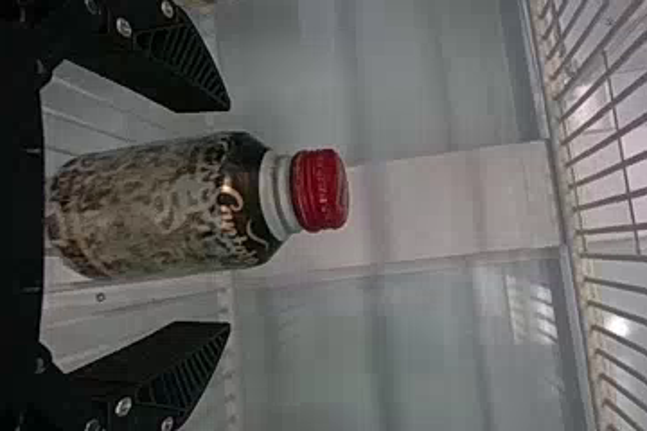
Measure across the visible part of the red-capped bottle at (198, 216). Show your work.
True size ≈ 6.0 cm
Edges: (188, 137), (205, 271)
Apparent size = √((205 - 188)² + (271 - 137)²) = 135 px
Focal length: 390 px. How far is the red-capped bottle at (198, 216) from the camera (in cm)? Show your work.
Depth = focal length × true size / apparent size = 390 × 6.0 / 135 = 17.3 cm
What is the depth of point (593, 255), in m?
0.261
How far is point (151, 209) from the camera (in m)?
0.160
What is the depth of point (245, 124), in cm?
35.0
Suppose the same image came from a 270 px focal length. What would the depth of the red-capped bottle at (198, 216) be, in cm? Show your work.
Depth = focal length × true size / apparent size = 270 × 6.0 / 135 = 12.0 cm
